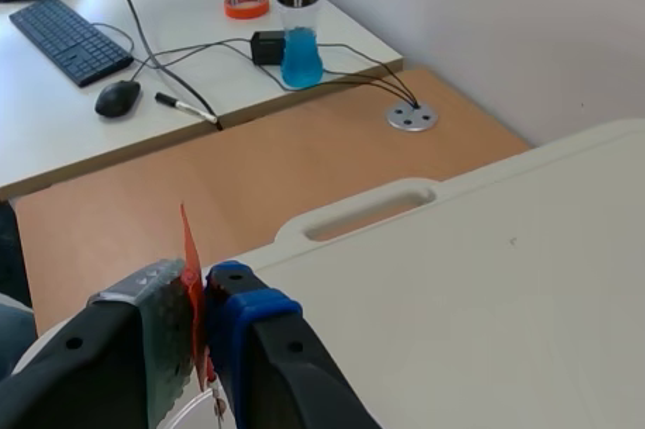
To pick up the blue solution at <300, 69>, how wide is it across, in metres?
0.059
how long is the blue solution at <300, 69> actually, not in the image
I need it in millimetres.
89
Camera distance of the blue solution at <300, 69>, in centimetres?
88.8
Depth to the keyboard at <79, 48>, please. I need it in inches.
40.8
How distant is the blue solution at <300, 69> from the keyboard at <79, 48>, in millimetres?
443
